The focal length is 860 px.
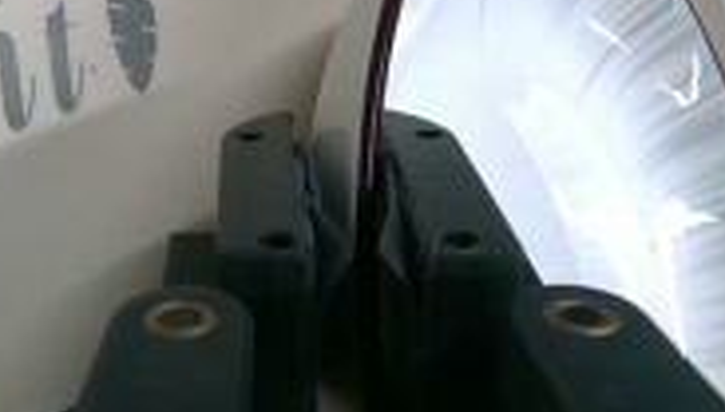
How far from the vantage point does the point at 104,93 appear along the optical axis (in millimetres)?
113

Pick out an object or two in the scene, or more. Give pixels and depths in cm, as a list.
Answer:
- plate (600, 144): 20.6 cm

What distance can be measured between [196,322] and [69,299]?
34mm

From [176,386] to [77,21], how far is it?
0.063 meters

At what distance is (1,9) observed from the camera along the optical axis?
102 millimetres

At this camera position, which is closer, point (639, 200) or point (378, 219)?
point (378, 219)

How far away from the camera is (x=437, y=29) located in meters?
0.171

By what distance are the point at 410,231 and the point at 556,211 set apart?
0.119 metres

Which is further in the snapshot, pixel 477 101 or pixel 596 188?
pixel 596 188

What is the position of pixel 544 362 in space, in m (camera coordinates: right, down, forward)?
(0.015, 0.013, 0.072)

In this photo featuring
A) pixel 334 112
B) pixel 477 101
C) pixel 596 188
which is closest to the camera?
pixel 334 112

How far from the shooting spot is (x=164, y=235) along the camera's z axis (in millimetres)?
115

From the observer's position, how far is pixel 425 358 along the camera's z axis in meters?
0.084

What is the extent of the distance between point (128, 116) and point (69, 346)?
0.033 m

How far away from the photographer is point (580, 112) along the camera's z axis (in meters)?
0.201

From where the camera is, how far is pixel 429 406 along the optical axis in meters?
0.085

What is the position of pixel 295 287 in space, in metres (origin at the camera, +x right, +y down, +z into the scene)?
(-0.007, 0.008, 0.082)

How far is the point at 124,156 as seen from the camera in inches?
4.44
